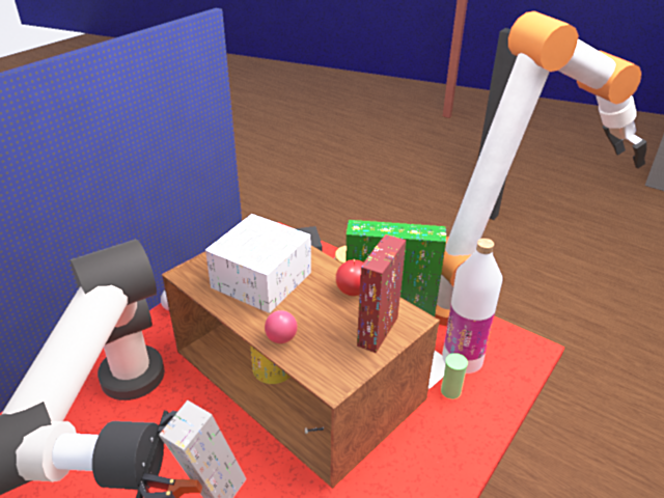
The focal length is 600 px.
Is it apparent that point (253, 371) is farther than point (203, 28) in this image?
No

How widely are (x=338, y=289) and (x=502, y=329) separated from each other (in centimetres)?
46.0

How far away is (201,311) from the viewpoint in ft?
4.308

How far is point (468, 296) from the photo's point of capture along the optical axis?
115.9 cm

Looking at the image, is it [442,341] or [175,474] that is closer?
[175,474]

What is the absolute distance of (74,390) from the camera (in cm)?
86.0

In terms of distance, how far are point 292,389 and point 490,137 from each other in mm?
648

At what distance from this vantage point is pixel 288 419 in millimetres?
1169

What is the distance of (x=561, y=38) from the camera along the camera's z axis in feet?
3.483

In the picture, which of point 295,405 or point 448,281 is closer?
point 295,405

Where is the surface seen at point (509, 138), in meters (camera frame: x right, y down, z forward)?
(0.345, -0.214, 1.166)

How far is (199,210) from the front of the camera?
168.4cm

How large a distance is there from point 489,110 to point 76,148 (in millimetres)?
1972

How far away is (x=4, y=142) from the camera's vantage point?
115.5cm

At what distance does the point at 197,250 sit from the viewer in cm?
174.0

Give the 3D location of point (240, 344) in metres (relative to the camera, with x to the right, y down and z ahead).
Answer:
(-0.205, 0.215, 1.330)

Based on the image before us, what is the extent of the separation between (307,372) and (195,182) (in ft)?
2.704
